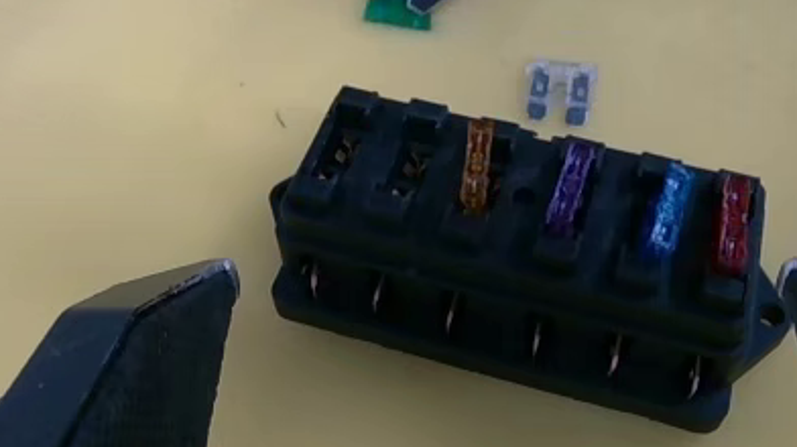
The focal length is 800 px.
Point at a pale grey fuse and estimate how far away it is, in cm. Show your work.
Position in the image: (564, 92)
Edge pixels: (527, 89), (591, 96)
Size in the image = √((591 - 527)² + (96 - 89)²) = 64 px
Physical size ≈ 1.6 cm
Distance from the camera = focal length · physical size / size in the image = 800 · 1.6 / 64 = 20.0 cm
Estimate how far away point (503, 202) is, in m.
0.15
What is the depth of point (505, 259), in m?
0.14
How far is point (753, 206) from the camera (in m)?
0.15
